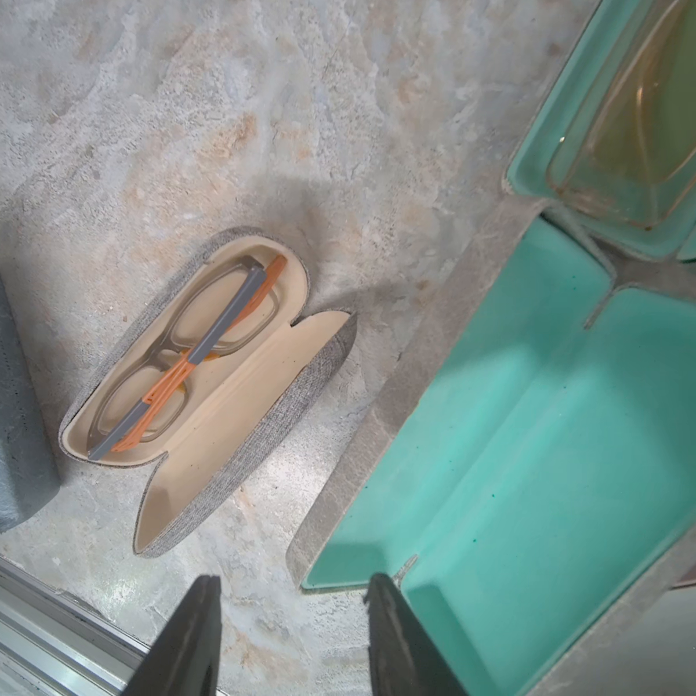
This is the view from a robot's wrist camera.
Query: Work out how far left or right the lid at (692, 138) is from the claw. Use inches.
Result: right 5.3in
Query: Does the TCP fall short of the lid at (692, 138) after 2in along its heading?
Result: yes
